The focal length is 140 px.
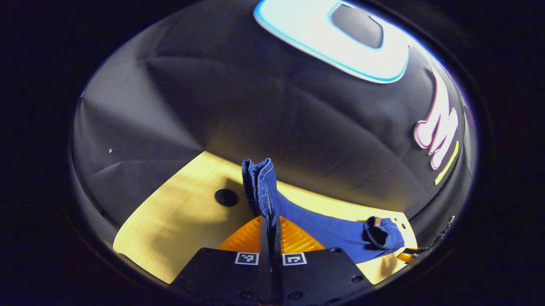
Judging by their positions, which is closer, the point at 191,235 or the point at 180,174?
the point at 191,235

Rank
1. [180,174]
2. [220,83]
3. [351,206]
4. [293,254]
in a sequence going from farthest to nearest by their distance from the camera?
1. [351,206]
2. [180,174]
3. [220,83]
4. [293,254]

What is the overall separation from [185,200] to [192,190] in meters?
0.038

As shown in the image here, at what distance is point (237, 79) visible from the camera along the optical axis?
0.198 m

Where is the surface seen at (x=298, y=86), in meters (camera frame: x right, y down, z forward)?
(0.043, -0.127, 0.193)

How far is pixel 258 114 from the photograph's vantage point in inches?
9.79

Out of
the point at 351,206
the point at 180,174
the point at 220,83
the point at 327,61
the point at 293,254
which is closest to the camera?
the point at 293,254

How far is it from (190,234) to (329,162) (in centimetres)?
34.6

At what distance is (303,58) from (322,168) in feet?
0.911

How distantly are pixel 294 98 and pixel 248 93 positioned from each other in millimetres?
80

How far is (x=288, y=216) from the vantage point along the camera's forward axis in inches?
10.50

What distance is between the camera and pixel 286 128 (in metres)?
0.260

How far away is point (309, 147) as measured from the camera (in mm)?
283

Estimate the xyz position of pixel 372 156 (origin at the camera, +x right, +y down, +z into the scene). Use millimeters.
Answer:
(240, 1, 261)

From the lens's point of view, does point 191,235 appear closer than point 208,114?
Yes

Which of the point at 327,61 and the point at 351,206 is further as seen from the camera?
the point at 351,206

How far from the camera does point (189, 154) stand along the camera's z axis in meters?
0.364

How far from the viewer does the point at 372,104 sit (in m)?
0.183

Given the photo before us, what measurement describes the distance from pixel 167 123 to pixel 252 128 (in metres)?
0.240

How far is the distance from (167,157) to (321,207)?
0.503 metres

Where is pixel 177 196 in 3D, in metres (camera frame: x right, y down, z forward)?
(-0.207, 0.103, 0.234)

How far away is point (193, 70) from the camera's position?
0.184 metres

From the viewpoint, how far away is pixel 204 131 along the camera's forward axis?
1.006 ft
